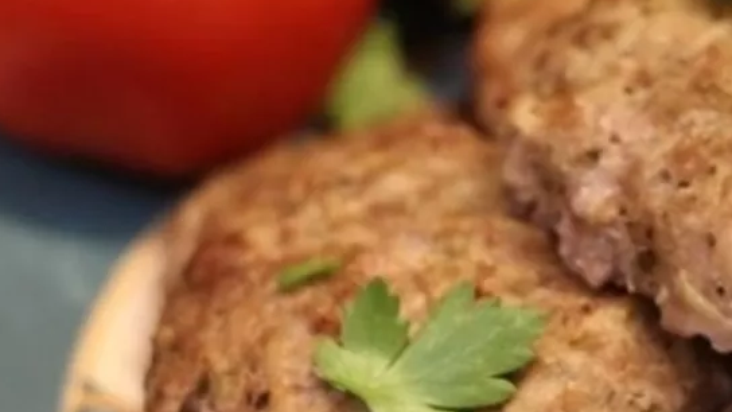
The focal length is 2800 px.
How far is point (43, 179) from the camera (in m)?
0.438
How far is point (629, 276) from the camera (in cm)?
34.6
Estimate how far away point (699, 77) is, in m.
0.351
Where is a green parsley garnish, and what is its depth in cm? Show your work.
Position in the image: (428, 362)
Edge pixels: (318, 372), (532, 352)
Apparent span = √((532 − 318)² + (372 − 352)²) = 215 px
Real span ≈ 2.6 cm
Depth = focal length × real span / apparent span = 2800 × 2.6 / 215 = 33.9 cm
